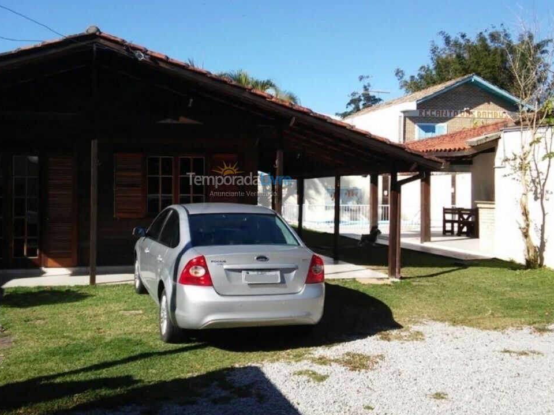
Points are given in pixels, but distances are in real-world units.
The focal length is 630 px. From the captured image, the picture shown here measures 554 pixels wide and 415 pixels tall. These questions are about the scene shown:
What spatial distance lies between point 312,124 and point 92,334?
5314mm

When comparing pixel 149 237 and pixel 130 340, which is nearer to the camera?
pixel 130 340

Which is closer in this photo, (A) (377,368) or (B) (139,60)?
(A) (377,368)

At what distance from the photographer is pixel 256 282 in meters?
6.45

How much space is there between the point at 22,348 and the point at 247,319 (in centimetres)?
241

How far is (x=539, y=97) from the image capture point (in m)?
15.0

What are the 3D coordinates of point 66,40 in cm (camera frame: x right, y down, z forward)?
(-318, -252, 935)

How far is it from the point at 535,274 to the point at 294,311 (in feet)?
26.1

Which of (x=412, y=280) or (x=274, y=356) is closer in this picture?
(x=274, y=356)

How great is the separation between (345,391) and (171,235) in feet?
10.3

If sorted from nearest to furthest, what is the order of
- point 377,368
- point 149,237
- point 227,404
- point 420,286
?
point 227,404 → point 377,368 → point 149,237 → point 420,286

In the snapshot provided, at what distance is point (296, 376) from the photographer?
18.9 feet

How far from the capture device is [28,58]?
9.25 metres

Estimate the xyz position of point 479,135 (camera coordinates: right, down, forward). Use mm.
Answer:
(5662, -2016, 18012)

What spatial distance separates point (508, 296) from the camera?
33.7ft

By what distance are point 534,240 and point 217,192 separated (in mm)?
7011

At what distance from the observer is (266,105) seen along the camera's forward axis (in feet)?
33.8

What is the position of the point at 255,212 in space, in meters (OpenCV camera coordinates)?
(-0.26, 0.07, 7.72)

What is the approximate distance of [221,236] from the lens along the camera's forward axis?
714cm

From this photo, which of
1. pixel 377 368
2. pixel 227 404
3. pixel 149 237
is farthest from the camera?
pixel 149 237

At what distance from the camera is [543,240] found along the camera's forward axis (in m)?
13.8

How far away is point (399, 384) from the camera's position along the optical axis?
5614 mm

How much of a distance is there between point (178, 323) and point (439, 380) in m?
2.60
